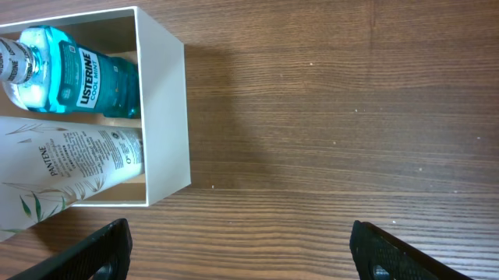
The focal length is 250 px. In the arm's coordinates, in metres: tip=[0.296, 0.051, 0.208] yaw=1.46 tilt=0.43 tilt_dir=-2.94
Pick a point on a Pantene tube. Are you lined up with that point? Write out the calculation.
Pantene tube: pixel (68, 159)
Spot straight below the gripper: (272, 163)
Offset right in the image ≈ -0.138 m
Offset up in the image ≈ 0.018 m
Image right, in the arm's axes = (cos(yaw), sin(yaw)) = (cos(1.46), sin(1.46)) = (0.111, 0.994)
Image up, in the arm's axes = (-sin(yaw), cos(yaw)) = (-0.994, 0.111)
Move = offset right · image right + offset up · image up = -0.138 · (0.111, 0.994) + 0.018 · (-0.994, 0.111) = (-0.033, -0.135) m
New position = tip + move = (0.296, 0.051) + (-0.033, -0.135) = (0.263, -0.084) m
Distance to move = √((-0.033)² + (-0.135)²) = 0.139 m
Lined up (within 0.02 m)? 0.139 ≥ 0.02, so no
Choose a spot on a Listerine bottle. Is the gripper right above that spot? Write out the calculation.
Listerine bottle: pixel (61, 78)
Spot straight below the gripper: (272, 163)
Offset right in the image ≈ -0.178 m
Offset up in the image ≈ 0.084 m
Image right, in the arm's axes = (cos(yaw), sin(yaw)) = (cos(1.46), sin(1.46)) = (0.111, 0.994)
Image up, in the arm's axes = (-sin(yaw), cos(yaw)) = (-0.994, 0.111)
Move = offset right · image right + offset up · image up = -0.178 · (0.111, 0.994) + 0.084 · (-0.994, 0.111) = (-0.103, -0.168) m
New position = tip + move = (0.296, 0.051) + (-0.103, -0.168) = (0.193, -0.117) m
Distance to move = √((-0.103)² + (-0.168)²) = 0.197 m
Lined up (within 0.02 m)? 0.197 ≥ 0.02, so no
